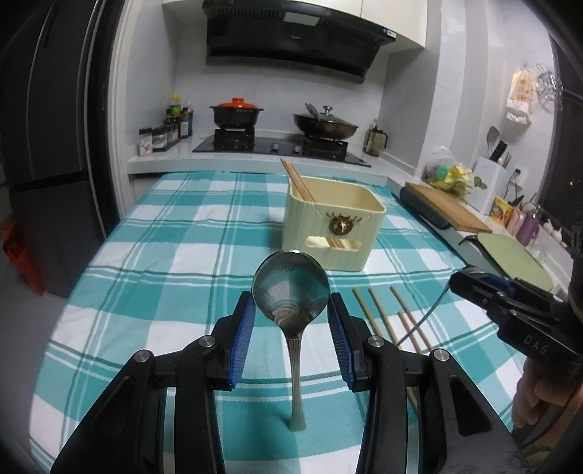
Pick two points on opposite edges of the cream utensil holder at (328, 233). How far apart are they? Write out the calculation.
True span ≈ 15.4 cm
Edge pixels: (284, 217), (377, 232)
Span in pixels = √((377 - 284)² + (232 - 217)²) = 94 px
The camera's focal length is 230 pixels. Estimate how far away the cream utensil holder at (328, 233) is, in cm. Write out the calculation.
Distance from the camera = focal length × true span / span in pixels = 230 × 15.4 / 94 = 37.7 cm
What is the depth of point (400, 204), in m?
0.746
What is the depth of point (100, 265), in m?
0.300
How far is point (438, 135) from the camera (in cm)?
82.3
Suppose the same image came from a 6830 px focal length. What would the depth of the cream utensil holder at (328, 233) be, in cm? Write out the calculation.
Distance from the camera = focal length × true span / span in pixels = 6830 × 15.4 / 94 = 1119.0 cm
